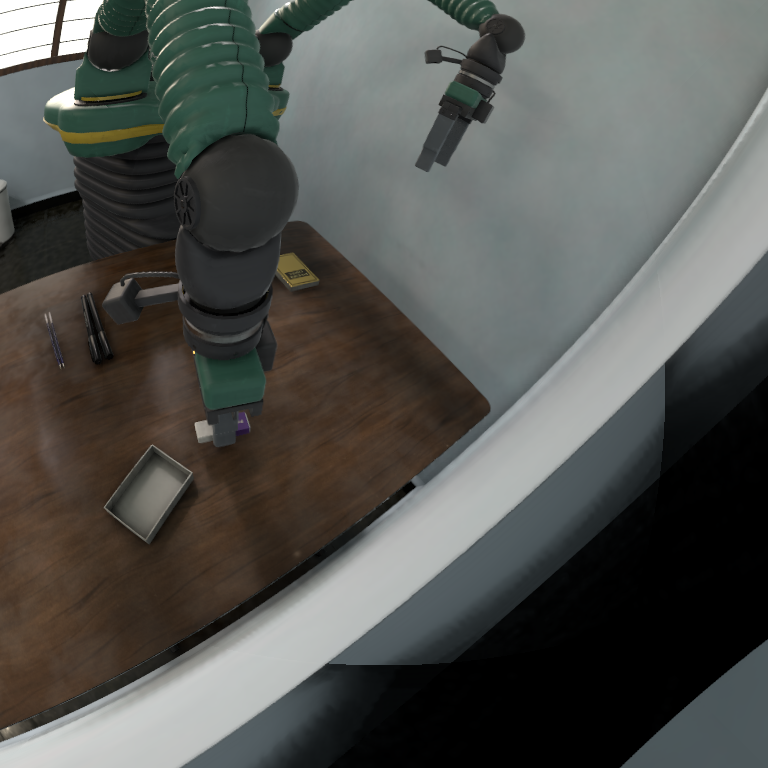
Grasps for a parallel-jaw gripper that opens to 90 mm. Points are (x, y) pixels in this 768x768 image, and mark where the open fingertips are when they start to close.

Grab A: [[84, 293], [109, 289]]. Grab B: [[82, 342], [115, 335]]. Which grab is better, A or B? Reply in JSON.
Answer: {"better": "B", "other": "misses"}

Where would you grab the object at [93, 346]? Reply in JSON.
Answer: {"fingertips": [[81, 331], [107, 321]]}

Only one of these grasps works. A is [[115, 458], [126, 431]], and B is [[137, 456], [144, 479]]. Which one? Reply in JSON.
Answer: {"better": "B", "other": "misses"}

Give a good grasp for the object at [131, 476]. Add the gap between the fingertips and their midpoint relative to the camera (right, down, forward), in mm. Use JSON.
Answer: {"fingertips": [[123, 474], [180, 515]], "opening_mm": 82, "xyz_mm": [-249, 118, 313]}

